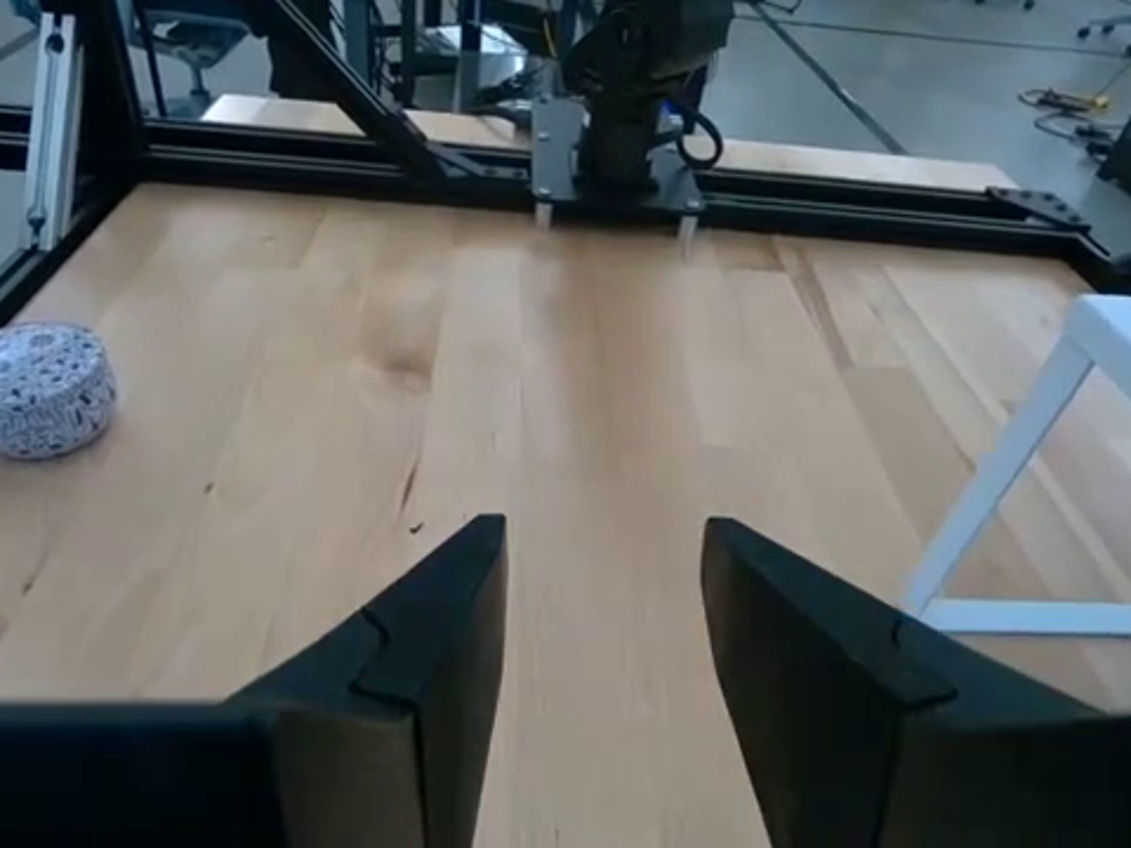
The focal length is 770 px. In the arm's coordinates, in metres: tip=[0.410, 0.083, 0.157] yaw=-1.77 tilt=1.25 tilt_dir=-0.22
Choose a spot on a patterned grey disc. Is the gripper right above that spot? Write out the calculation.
Patterned grey disc: pixel (27, 387)
Spot straight below the gripper: below the image
Offset right in the image ≈ -0.218 m
Offset up in the image ≈ 0.180 m
Image right, in the arm's axes = (cos(yaw), sin(yaw)) = (cos(-1.77), sin(-1.77)) = (-0.198, -0.980)
Image up, in the arm's axes = (-sin(yaw), cos(yaw)) = (0.980, -0.198)
Move = offset right × image right + offset up × image up = -0.218 × (-0.198, -0.980) + 0.180 × (0.980, -0.198) = (0.220, 0.178) m
Target = tip + move = (0.410, 0.083) + (0.220, 0.178) = (0.630, 0.261) m
Length of the move = √(0.220² + 0.178²) = 0.283 m
Lined up (within 0.02 m)? 0.283 ≥ 0.02, so no
